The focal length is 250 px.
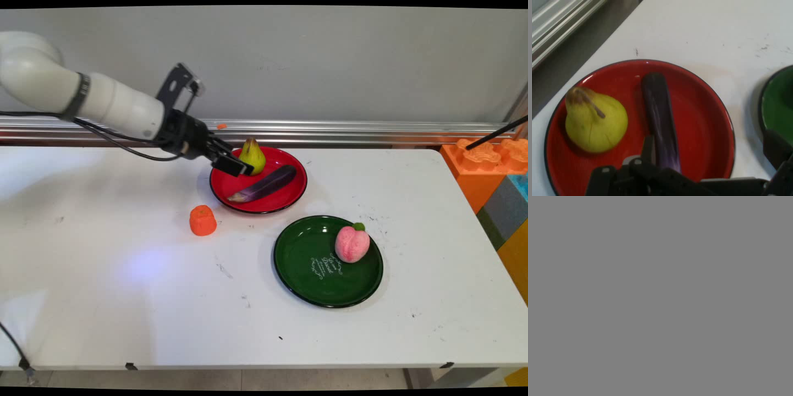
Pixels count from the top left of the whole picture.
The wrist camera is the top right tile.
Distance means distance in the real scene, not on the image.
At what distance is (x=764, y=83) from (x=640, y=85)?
211mm

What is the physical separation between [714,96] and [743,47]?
0.521 ft

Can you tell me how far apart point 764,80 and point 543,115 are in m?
0.356

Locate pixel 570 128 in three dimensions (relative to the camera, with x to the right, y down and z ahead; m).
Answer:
(-0.114, 0.038, 0.305)

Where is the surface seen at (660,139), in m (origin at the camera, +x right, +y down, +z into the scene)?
(-0.003, 0.054, 0.318)

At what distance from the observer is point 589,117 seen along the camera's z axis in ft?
0.927

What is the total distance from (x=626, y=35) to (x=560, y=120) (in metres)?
0.206

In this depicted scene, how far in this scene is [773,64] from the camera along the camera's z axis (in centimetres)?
44.7

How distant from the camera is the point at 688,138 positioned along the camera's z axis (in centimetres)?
35.5

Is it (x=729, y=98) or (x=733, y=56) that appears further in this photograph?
(x=733, y=56)

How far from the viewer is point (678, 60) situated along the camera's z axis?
0.435 metres

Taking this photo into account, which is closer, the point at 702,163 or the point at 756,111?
the point at 702,163

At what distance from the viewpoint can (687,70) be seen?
0.383 m

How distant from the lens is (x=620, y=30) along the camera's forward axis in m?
0.464

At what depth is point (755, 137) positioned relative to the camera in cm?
36.7

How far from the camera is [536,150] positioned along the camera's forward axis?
1.100ft

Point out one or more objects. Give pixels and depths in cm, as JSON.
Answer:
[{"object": "pear", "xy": [595, 124], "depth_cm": 28.7}, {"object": "eggplant", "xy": [660, 118], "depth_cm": 33.3}, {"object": "red plate", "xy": [703, 110], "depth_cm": 37.0}]

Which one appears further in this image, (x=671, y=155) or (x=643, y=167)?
(x=671, y=155)
